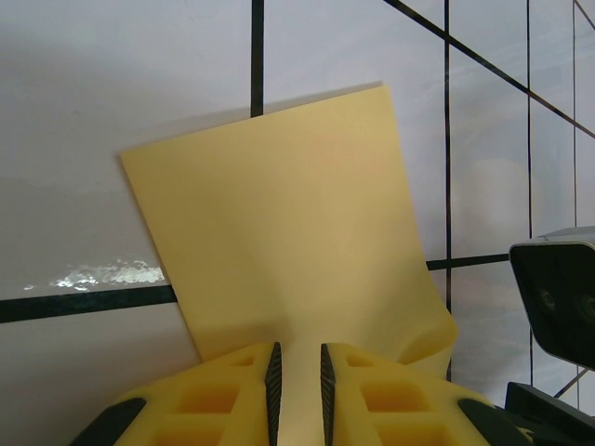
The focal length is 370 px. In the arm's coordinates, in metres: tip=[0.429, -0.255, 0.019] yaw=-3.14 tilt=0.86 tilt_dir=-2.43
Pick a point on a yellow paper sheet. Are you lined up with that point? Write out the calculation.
Yellow paper sheet: at (280, 217)
Where the gripper would land if lowered straight down: (283, 352)
Gap right in the picture ~ -0.001 m
Gap up in the picture ~ 0.037 m
Picture right, in the arm's axes = (cos(yaw), sin(yaw)) = (cos(-3.14), sin(-3.14)) = (-1.000, -0.002)
Picture up, in the arm's axes = (-sin(yaw), cos(yaw)) = (0.002, -1.000)
Move = gap right * picture right + gap up * picture up = -0.001 * (-1.000, -0.002) + 0.037 * (0.002, -1.000) = (0.001, -0.037) m
Goal = tip + move = (0.429, -0.255) + (0.001, -0.037) = (0.430, -0.292) m
Length of the move = sqrt(0.001**2 + (-0.037)**2) = 0.037 m
Lined up (within 0.02 m)? 0.037 >= 0.02, so no
